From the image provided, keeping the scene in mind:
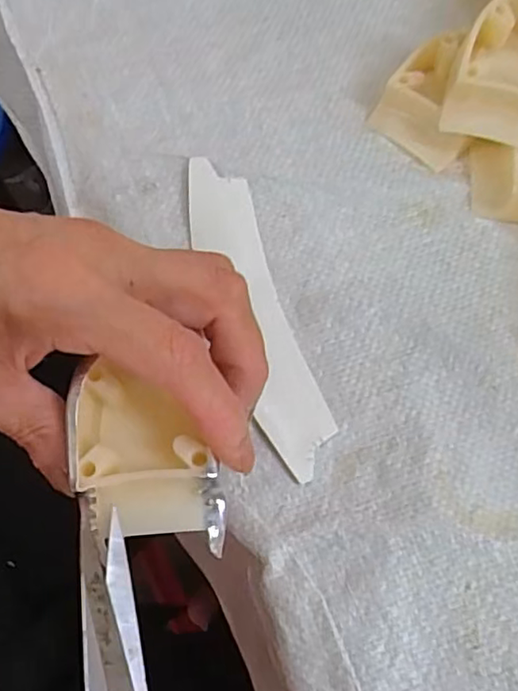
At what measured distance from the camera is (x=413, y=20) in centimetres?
34.9

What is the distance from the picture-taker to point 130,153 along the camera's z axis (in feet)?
1.020

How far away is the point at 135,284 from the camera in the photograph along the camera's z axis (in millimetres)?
177

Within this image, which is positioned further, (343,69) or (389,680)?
(343,69)

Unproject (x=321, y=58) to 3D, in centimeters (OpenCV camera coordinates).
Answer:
(3.1, -14.7, 34.0)

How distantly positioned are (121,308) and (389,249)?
16.6 centimetres

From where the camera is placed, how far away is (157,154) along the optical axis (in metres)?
0.308

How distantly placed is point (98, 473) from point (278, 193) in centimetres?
17.5

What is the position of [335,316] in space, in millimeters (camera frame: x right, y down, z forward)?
(33, -12, 280)

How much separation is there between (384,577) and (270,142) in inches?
8.19

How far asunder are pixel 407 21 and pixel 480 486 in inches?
9.69

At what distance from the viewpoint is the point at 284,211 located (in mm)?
301

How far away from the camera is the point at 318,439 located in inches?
10.05

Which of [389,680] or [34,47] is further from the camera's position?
[34,47]

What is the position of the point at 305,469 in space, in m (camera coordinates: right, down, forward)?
(0.019, 0.051, 0.249)

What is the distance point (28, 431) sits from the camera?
18.7cm

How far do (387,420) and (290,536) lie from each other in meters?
0.064

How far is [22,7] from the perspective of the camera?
33.8 cm

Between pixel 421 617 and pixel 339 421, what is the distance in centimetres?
8.3

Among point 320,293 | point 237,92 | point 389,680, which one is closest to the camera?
point 389,680

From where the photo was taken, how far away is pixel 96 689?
0.492 ft

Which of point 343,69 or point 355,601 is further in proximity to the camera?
point 343,69

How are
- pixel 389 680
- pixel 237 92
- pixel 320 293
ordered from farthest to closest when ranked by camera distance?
1. pixel 237 92
2. pixel 320 293
3. pixel 389 680
